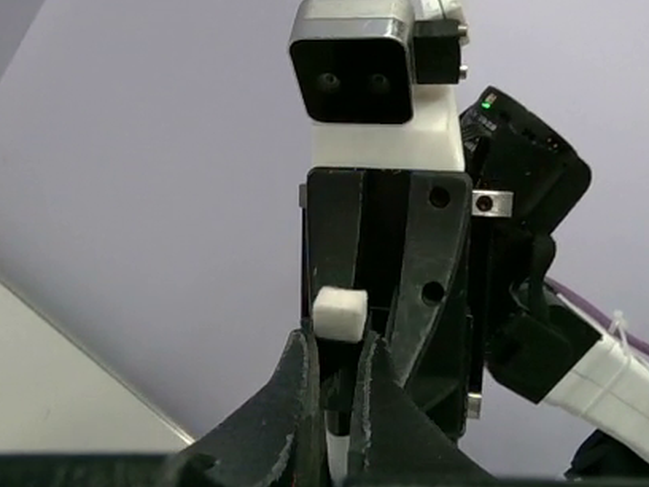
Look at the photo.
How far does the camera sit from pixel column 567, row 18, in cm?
approx. 68.5 centimeters
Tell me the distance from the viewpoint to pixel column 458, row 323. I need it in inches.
approx. 8.7 inches
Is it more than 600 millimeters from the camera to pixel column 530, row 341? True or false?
false
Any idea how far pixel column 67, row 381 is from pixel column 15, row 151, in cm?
approx. 33.3 centimeters
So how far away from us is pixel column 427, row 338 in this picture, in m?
approx. 0.194 meters
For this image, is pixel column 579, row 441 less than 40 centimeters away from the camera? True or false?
false
